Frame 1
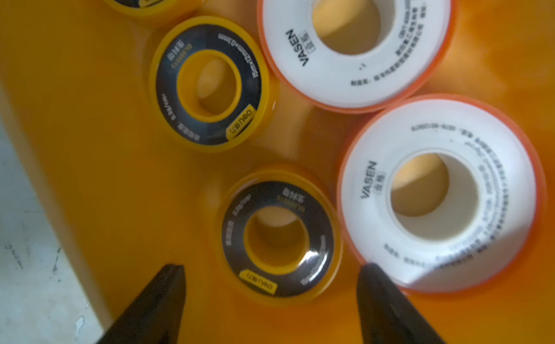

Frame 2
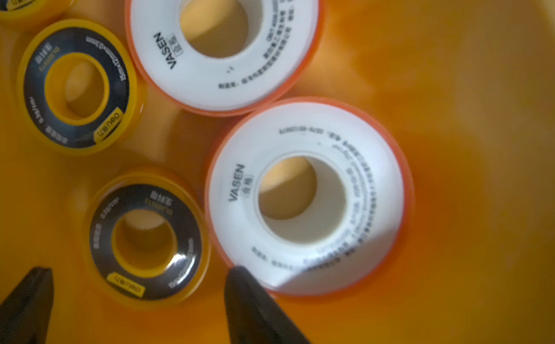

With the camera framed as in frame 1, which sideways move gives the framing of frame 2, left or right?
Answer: Right.
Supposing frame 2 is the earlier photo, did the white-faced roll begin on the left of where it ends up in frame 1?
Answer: Yes.
